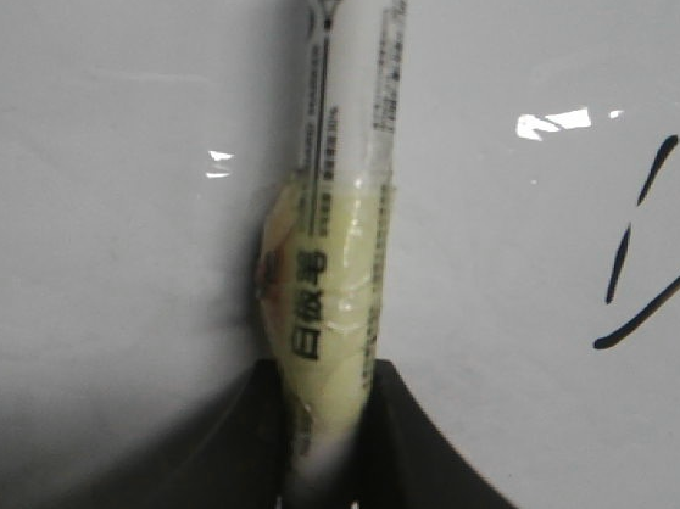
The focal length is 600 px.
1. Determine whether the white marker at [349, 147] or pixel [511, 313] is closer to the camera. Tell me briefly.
The white marker at [349, 147], by the look of it.
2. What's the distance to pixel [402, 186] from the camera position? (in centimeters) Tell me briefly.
I'd say 13.0cm.
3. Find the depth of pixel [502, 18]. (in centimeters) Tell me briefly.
About 12.9cm.
